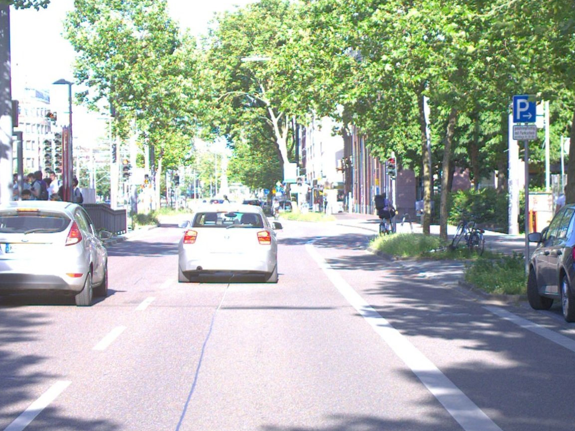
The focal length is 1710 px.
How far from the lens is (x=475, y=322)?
21.4m

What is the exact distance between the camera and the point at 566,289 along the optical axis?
22.0 m

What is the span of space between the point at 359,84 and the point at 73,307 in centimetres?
2335

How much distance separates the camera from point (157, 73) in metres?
75.7

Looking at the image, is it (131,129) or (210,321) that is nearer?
(210,321)

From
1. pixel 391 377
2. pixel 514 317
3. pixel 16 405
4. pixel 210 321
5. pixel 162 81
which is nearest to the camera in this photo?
pixel 16 405

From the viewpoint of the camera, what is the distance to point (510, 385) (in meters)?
14.2

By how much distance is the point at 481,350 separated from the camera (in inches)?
685

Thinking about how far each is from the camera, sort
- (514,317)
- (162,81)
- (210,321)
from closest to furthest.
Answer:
(210,321) < (514,317) < (162,81)

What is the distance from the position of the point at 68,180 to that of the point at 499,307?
102ft

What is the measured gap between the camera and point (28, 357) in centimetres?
1606

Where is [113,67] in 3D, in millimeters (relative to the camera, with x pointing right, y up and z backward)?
(-7676, 6460, -75140)

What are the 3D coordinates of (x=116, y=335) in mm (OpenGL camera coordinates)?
(-1889, -1316, -18833)

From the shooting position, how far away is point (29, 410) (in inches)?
476

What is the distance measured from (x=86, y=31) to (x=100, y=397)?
64.5 m

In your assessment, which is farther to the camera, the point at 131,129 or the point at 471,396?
the point at 131,129

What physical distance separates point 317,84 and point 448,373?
3505 cm

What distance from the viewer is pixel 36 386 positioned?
13.7m

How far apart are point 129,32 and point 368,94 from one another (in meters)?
31.8

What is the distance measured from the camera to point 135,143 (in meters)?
78.2

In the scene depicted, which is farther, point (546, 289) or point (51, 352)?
point (546, 289)

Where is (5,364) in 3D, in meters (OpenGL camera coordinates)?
(-2.56, -1.34, -15.46)

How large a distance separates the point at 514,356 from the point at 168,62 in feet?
196
